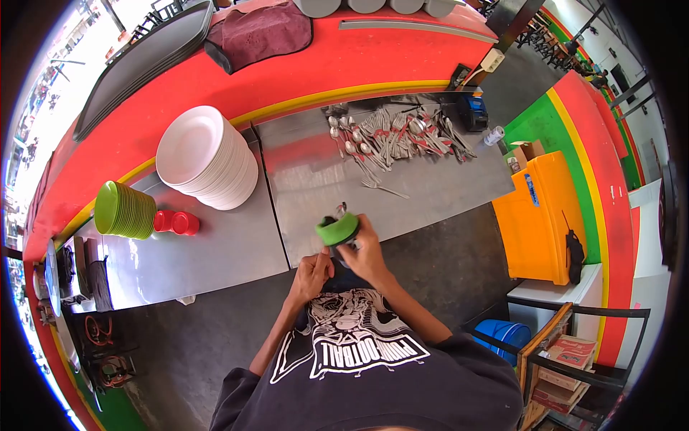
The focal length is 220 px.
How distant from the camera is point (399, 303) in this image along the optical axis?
38.7cm

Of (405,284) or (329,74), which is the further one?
(405,284)

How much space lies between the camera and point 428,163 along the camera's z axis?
2.567 ft

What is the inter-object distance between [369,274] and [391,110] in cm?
63.9

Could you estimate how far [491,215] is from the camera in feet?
5.250

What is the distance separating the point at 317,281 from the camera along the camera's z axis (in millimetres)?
394

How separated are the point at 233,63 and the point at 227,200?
0.391m

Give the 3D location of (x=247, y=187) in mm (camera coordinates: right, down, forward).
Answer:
(-284, -86, 616)

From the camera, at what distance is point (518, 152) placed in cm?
139.4

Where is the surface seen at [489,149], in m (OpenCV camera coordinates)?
(0.652, -0.295, 0.784)

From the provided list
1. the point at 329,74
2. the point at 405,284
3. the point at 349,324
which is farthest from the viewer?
the point at 405,284

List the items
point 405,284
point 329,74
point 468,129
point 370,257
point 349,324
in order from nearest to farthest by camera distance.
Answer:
point 349,324 < point 370,257 < point 329,74 < point 468,129 < point 405,284

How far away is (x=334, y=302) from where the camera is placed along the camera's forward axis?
17.57 inches

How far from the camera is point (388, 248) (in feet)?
4.951

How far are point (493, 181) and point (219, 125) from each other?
101.4cm

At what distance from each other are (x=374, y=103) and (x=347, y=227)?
63.4 centimetres

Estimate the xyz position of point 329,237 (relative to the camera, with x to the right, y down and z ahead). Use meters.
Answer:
(-0.022, 0.036, 0.378)

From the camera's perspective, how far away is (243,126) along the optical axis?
0.631 m

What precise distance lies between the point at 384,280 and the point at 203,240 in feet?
2.030

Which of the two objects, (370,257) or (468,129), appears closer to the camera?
(370,257)

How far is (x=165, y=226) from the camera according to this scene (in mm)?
537

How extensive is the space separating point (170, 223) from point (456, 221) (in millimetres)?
1757

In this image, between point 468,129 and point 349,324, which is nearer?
point 349,324
